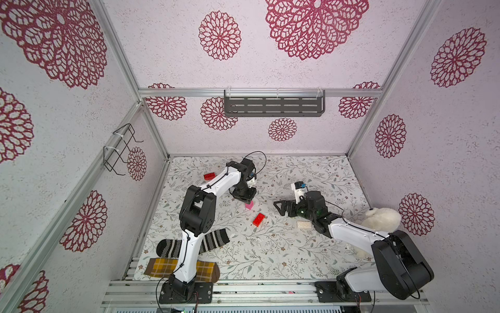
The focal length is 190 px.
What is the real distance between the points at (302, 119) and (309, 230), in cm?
60.6
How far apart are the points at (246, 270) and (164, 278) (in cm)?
31.8
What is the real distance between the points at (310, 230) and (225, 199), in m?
0.45
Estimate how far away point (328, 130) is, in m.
1.15
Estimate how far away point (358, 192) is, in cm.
107.3
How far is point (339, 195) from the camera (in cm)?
105.1
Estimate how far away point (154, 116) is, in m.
1.06
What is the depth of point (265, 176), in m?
1.13
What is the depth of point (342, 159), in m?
1.22
